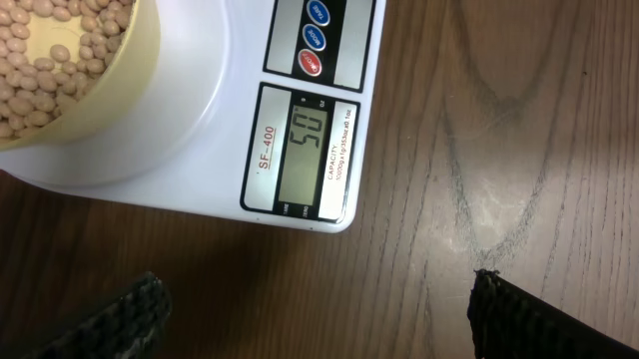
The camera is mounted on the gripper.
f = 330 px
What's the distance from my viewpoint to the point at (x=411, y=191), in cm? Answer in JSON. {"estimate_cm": 19.9}
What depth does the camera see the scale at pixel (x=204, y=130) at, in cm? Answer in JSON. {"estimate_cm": 16.1}
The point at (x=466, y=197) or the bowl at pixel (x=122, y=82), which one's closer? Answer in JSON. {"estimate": "bowl at pixel (x=122, y=82)"}
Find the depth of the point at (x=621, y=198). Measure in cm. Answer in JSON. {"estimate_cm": 20.9}
